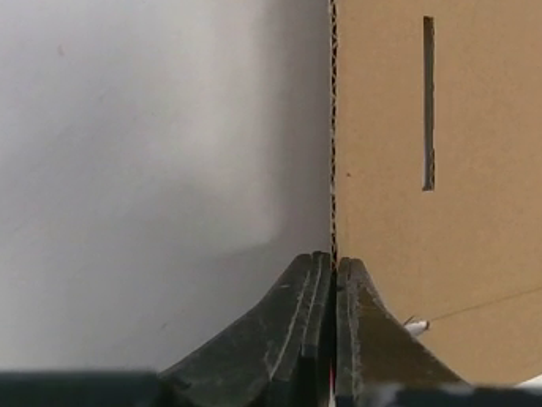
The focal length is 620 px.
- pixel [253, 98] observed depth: 152 millimetres
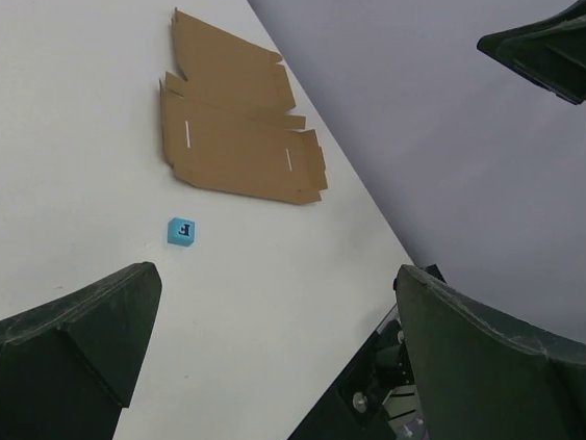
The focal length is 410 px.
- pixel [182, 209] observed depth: 552 millimetres
